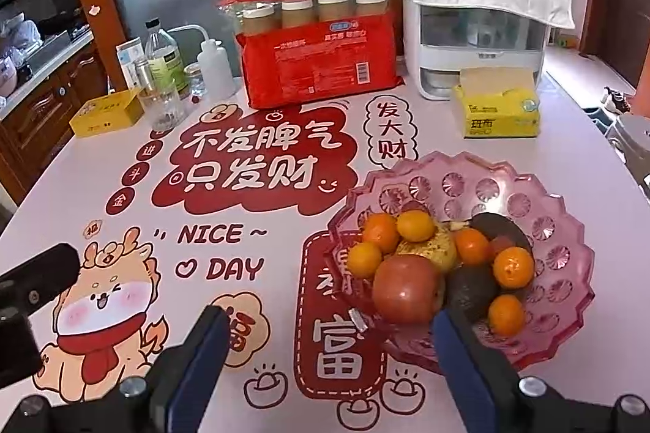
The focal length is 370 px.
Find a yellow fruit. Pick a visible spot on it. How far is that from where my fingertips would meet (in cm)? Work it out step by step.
Where the fingertips would meet: at (334, 316), depth ≈ 12.9 cm
Yellow fruit: at (416, 226), depth ≈ 34.7 cm
Ahead = object depth − fingertip depth = 34.7 − 12.9 = 21.8 cm
Right of the fingertips ≈ 7.9 cm
Down from the fingertips ≈ -2.4 cm
Total distance = √(ahead² + right² + down²) = √(21.8² + 7.9² + (-2.4)²) = 23.3 cm
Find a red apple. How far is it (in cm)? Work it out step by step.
Position in the image: (406, 293)
Opposite edges: (407, 254), (407, 325)
Size in pixels = 325 − 254 = 71 px
Physical size ≈ 6.1 cm
Depth = focal length × physical size ÷ size in pixels = 370 × 6.1 ÷ 71 = 31.8 cm
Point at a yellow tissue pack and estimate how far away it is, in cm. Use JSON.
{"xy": [494, 102], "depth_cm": 53.0}
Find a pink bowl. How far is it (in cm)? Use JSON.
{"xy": [453, 188], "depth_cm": 43.2}
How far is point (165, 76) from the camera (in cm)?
70.1
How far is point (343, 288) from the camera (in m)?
0.321
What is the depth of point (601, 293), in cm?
34.8
